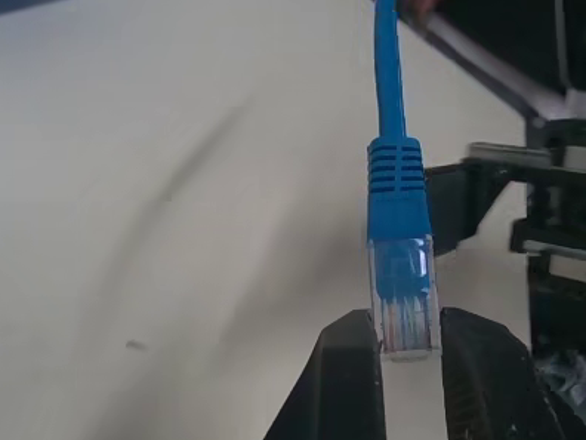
<question>Which of these is closer to the viewer: the spot at pixel (400, 273) or the spot at pixel (558, 255)?</question>
<answer>The spot at pixel (400, 273).</answer>
<question>Where along the depth axis is the spot at pixel (384, 101), counting from the camera? Round it.</question>
<answer>11 cm.</answer>
<question>Distance between the spot at pixel (558, 255) and the spot at pixel (240, 126) please
Round it.</question>
<answer>18 cm.</answer>
<question>Of the two, the spot at pixel (125, 251) and the spot at pixel (79, 421), which one is farther back?</question>
<answer>The spot at pixel (125, 251).</answer>
<question>Identify whichever of the spot at pixel (247, 375) and the spot at pixel (240, 126) lies farther from the camera.</question>
<answer>The spot at pixel (240, 126).</answer>
<question>Distance from the spot at pixel (384, 101) to the spot at pixel (125, 251)? Round it.</question>
<answer>13 cm.</answer>
